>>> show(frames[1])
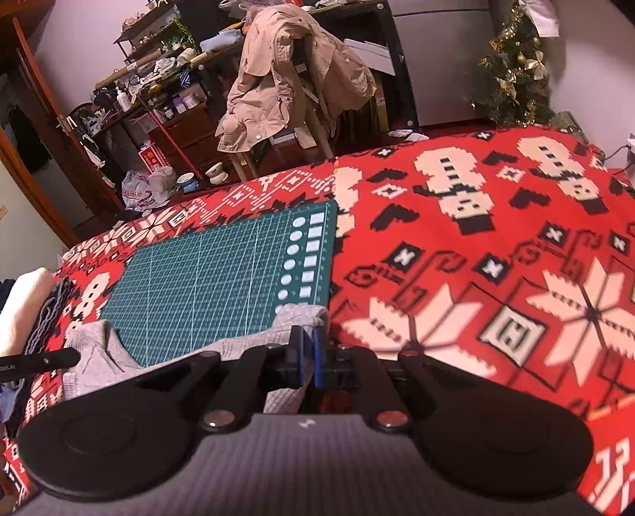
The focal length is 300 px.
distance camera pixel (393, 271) 20.3 centimeters
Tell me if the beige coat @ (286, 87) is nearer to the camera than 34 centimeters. no
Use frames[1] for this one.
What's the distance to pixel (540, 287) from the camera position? 14.5 centimeters
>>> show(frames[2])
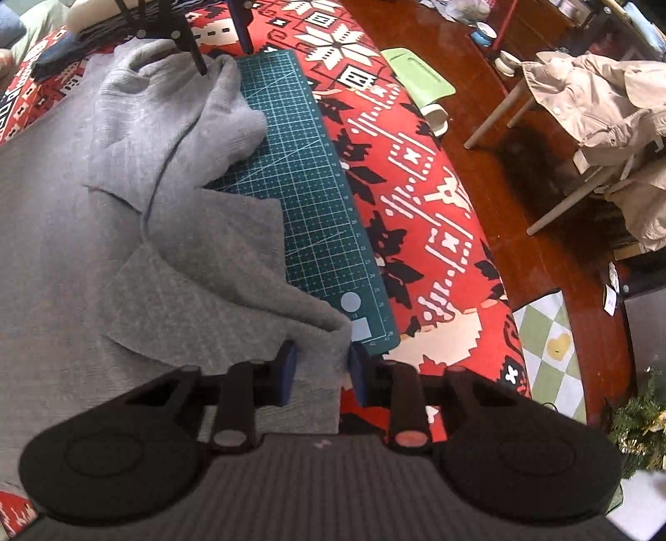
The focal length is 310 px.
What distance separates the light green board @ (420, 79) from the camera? 48.0 centimeters
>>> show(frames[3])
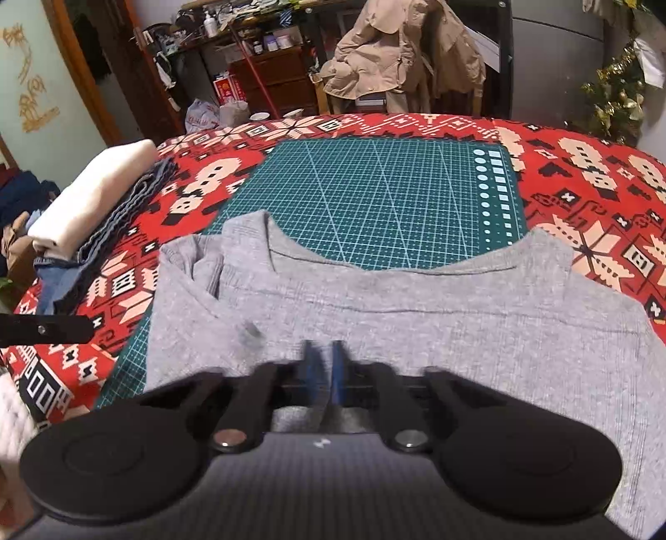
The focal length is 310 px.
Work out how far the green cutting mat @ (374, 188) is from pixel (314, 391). 23.1 centimeters
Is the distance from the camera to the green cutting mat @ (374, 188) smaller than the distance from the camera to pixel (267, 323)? no
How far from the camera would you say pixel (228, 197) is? 33.4 centimeters
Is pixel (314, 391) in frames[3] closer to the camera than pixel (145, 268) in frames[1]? yes
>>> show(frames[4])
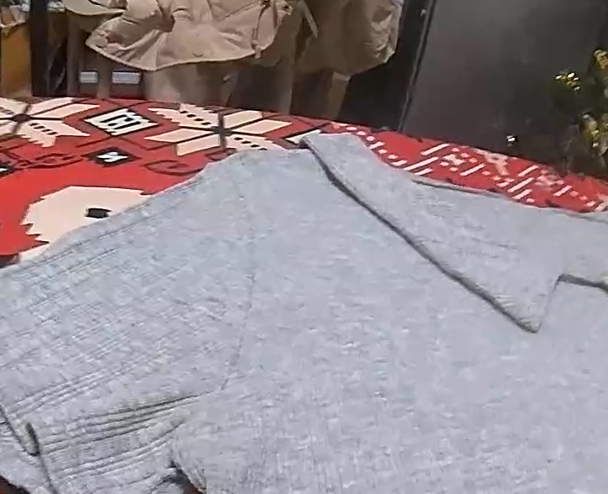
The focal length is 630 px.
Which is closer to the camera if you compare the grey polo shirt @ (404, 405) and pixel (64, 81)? the grey polo shirt @ (404, 405)
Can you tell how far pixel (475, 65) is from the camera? 157.6 centimeters
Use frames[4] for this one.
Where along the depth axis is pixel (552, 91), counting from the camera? 152.5 centimeters
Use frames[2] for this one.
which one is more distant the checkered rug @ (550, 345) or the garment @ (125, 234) the checkered rug
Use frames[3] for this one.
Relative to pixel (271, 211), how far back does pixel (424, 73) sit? 52.9 centimeters
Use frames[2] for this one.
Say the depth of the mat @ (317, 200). 21.3 centimeters
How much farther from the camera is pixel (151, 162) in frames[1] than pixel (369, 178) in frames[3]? 152.3 centimeters
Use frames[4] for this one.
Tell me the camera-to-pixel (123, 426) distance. 17.5 centimeters
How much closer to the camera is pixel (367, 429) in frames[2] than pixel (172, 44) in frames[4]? 71.9 centimeters
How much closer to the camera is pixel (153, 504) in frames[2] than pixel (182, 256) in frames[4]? 22.7 centimeters
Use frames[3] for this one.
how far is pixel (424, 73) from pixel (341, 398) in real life 106.1 centimeters
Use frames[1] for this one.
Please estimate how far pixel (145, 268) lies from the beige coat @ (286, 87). 69.9 centimeters
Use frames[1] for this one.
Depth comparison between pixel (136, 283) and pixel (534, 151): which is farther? pixel (136, 283)
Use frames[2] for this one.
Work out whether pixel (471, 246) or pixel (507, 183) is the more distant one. pixel (507, 183)
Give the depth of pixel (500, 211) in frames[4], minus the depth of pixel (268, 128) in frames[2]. 13.2 centimeters
